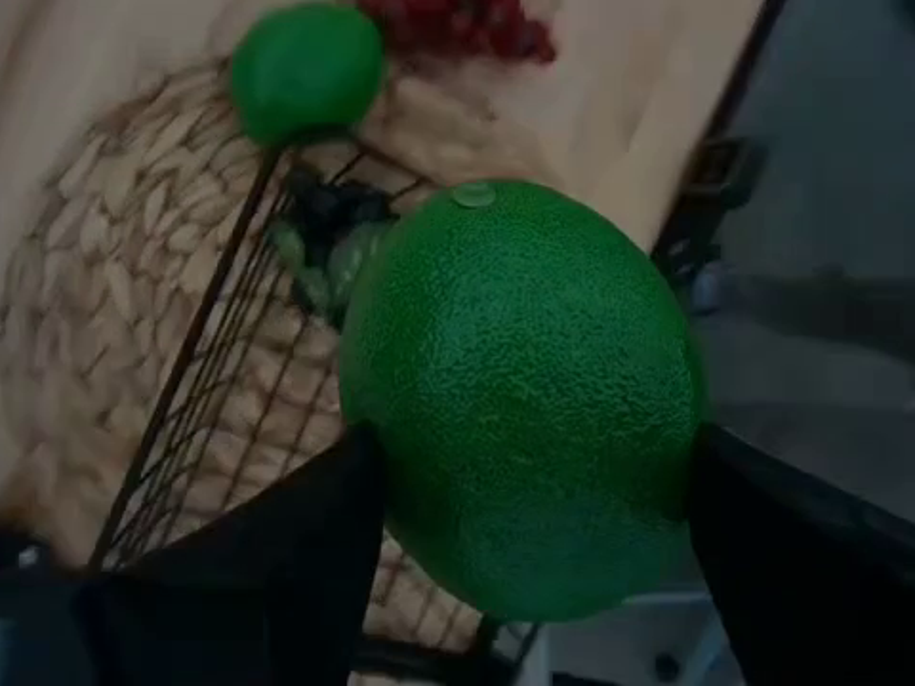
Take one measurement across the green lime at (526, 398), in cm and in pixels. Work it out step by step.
Actual size ≈ 5.3 cm
Edge pixels: (385, 453), (691, 335)
Size in pixels = √((691 − 385)² + (453 − 335)²) = 328 px
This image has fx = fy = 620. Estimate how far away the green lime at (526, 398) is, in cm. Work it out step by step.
Depth = focal length × actual size / size in pixels = 620 × 5.3 / 328 = 10.0 cm
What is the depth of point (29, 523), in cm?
35.9
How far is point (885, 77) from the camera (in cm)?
166.4
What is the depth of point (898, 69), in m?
1.68
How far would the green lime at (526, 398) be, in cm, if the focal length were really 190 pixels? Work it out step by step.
Depth = focal length × actual size / size in pixels = 190 × 5.3 / 328 = 3.1 cm
